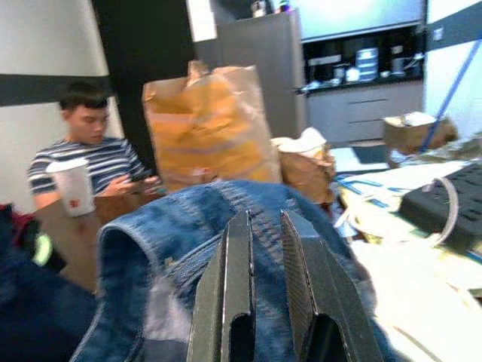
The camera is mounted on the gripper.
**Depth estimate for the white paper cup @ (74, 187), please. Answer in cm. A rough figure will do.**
67

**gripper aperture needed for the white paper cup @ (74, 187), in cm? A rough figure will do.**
8

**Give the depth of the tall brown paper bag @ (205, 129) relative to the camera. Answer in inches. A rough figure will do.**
15

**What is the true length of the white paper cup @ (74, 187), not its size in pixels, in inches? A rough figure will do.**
5

